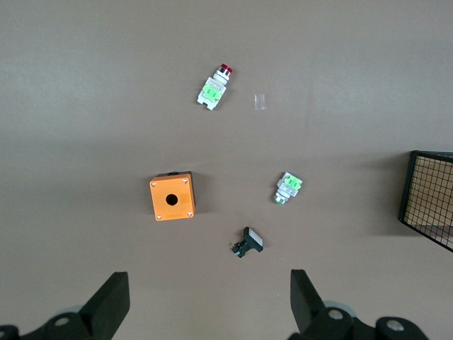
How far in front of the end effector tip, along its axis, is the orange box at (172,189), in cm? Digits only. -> 33.7
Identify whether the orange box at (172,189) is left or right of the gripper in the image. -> left
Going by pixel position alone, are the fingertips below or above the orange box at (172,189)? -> below
